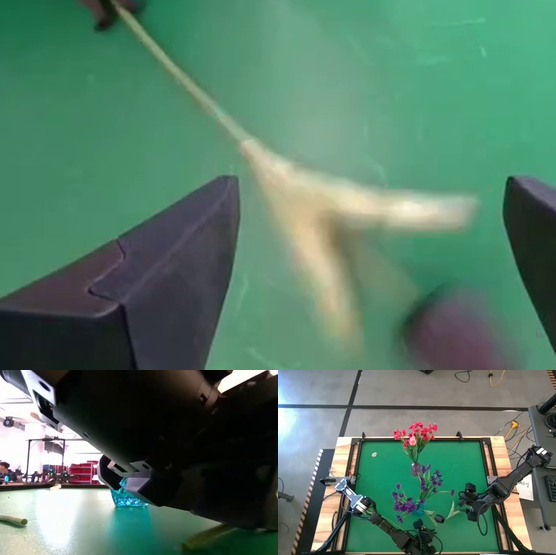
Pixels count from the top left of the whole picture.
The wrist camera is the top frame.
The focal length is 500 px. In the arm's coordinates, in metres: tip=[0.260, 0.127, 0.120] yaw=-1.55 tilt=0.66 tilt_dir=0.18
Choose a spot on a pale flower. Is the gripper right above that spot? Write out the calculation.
Pale flower: pixel (340, 213)
Where the gripper would land: (393, 236)
Gap right in the image ≈ -0.025 m
Gap up in the image ≈ 0.011 m
Image right, in the arm's axes = (cos(yaw), sin(yaw)) = (cos(-1.55), sin(-1.55)) = (0.021, -1.000)
Image up, in the arm's axes = (-sin(yaw), cos(yaw)) = (1.000, 0.021)
Move = gap right × image right + gap up × image up = -0.025 × (0.021, -1.000) + 0.011 × (1.000, 0.021) = (0.010, 0.025) m
New position = tip + move = (0.260, 0.127) + (0.010, 0.025) = (0.270, 0.152) m
Distance to move = √(0.010² + 0.025²) = 0.027 m
Lined up (within 0.02 m)? 0.027 ≥ 0.02, so no
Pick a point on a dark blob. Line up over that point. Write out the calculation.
Dark blob: pixel (453, 336)
Where the gripper would land: (393, 236)
Gap right in the image ≈ 0.024 m
Gap up in the image ≈ -0.043 m
Image right, in the arm's axes = (cos(yaw), sin(yaw)) = (cos(-1.55), sin(-1.55)) = (0.021, -1.000)
Image up, in the arm's axes = (-sin(yaw), cos(yaw)) = (1.000, 0.021)
Move = gap right × image right + gap up × image up = 0.024 × (0.021, -1.000) + (-0.043) × (1.000, 0.021) = (-0.042, -0.025) m
New position = tip + move = (0.260, 0.127) + (-0.042, -0.025) = (0.218, 0.102) m
Distance to move = √((-0.042)² + (-0.025)²) = 0.049 m
Lined up already (within 0.02 m)? 0.049 ≥ 0.02, so no
